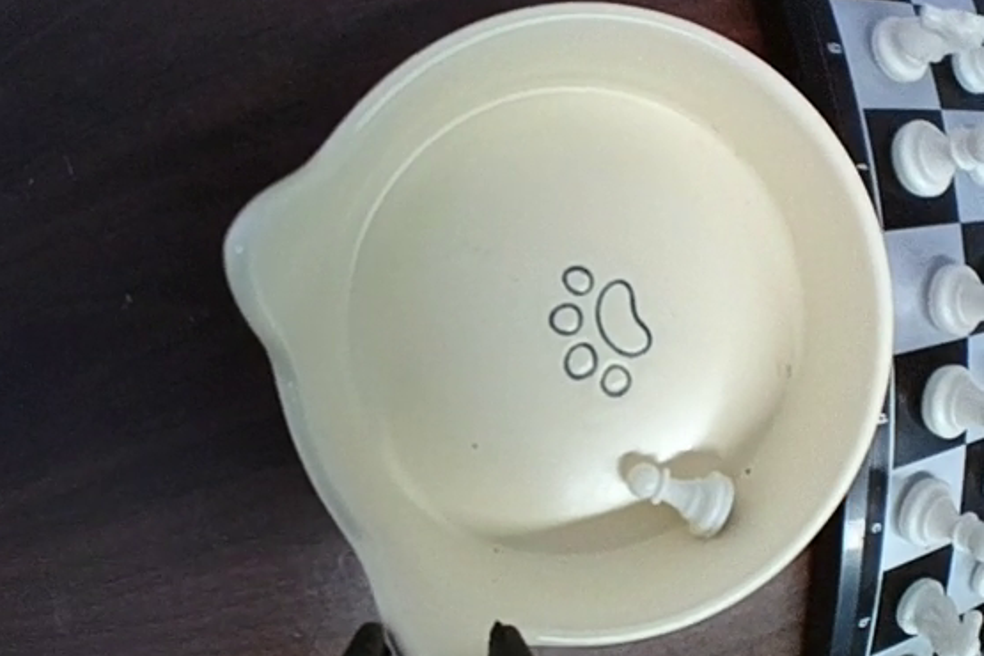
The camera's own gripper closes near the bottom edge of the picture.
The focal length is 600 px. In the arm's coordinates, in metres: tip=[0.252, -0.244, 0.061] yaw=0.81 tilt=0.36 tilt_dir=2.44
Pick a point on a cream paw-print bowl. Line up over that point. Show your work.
Cream paw-print bowl: at (580, 249)
Where the gripper would land: (440, 650)
Error right in the image: about 0.029 m
Error up in the image: about 0.071 m
Image right, in the arm's axes = (cos(yaw), sin(yaw)) = (cos(0.81), sin(0.81)) = (0.689, 0.724)
Image up, in the arm's axes = (-sin(yaw), cos(yaw)) = (-0.724, 0.689)
Move = error right * image right + error up * image up = 0.029 * (0.689, 0.724) + 0.071 * (-0.724, 0.689) = (-0.031, 0.070) m
Goal = tip + move = (0.252, -0.244) + (-0.031, 0.070) = (0.221, -0.174) m
Length of the move = sqrt((-0.031)^2 + 0.070^2) = 0.077 m
Lined up before the move (within 0.02 m)? 0.077 >= 0.02, so no
